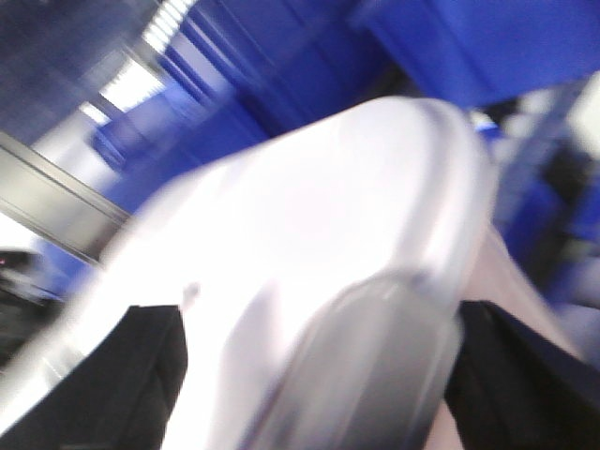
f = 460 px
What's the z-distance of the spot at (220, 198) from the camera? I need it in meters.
0.269
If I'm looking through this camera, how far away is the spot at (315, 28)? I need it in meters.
0.763
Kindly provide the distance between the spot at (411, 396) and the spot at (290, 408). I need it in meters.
0.037
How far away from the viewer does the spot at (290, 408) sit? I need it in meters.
0.116
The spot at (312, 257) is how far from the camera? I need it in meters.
0.158
